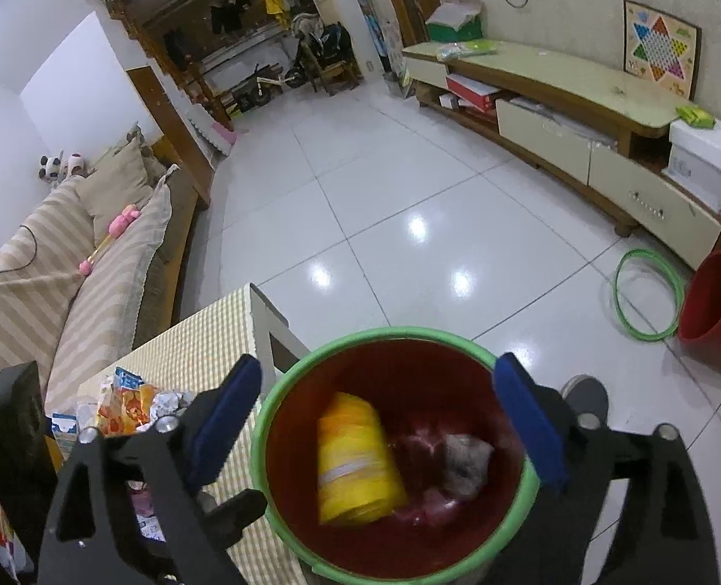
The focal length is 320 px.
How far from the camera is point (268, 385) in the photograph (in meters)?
0.358

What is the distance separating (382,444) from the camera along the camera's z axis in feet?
0.929

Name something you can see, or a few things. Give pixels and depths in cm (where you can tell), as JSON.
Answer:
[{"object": "green hoop", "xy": [649, 298]}, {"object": "paper cup", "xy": [466, 460]}, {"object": "checked table", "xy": [205, 329], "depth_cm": 43.2}, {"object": "yellow juice carton", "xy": [355, 468], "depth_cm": 25.0}, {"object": "sofa", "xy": [46, 277]}]

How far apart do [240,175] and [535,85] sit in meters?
1.919

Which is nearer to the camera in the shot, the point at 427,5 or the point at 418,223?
the point at 418,223

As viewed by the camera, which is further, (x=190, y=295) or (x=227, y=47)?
(x=227, y=47)

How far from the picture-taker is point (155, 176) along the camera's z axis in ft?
4.725

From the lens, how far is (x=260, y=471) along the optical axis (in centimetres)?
23.9

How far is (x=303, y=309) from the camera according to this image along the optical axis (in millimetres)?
1017

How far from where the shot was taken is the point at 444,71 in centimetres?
118.1

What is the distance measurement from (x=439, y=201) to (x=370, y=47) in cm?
229.0

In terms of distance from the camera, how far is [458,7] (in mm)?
1119

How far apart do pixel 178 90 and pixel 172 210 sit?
166.8cm

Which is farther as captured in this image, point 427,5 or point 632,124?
point 427,5

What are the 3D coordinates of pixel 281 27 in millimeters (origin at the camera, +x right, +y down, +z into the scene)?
(-1167, -3584, 3107)

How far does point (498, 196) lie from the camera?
39.93 inches

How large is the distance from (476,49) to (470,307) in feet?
3.610

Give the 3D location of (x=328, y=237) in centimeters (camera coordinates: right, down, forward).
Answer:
(-12.6, -21.2, 120.6)
